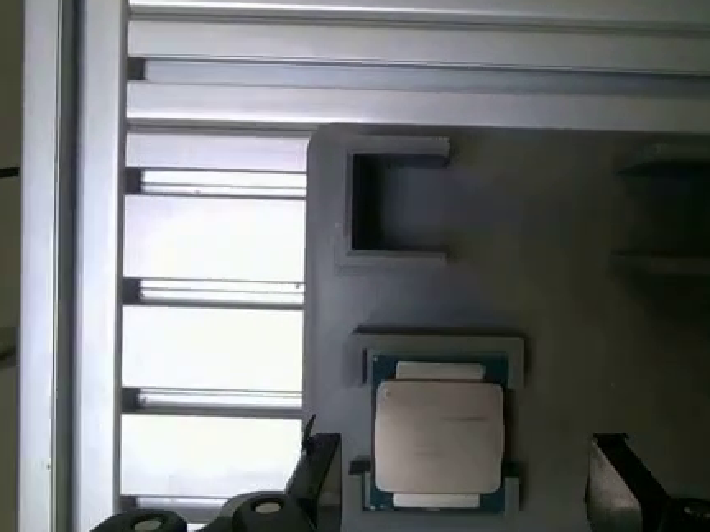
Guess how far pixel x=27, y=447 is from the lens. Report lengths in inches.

approx. 9.7 in

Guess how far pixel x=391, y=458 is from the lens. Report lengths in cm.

approx. 21.5 cm

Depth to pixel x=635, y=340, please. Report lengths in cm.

approx. 22.1 cm

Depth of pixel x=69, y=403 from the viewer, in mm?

approx. 248 mm

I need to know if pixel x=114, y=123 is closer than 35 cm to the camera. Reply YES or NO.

YES

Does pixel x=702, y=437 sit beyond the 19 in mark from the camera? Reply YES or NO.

NO

